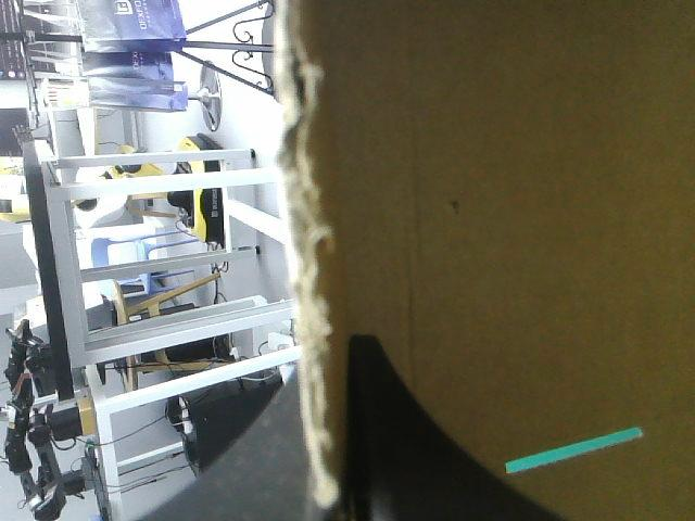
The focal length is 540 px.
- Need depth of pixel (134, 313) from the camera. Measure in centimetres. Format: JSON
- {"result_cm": 340.5}
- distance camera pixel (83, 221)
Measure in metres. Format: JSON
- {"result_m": 3.794}
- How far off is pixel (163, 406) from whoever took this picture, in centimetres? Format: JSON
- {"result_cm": 231.9}
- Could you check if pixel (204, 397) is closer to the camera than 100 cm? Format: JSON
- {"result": false}
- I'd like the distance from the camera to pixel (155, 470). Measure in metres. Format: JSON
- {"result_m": 2.369}
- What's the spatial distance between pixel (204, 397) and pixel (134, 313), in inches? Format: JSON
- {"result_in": 57.8}
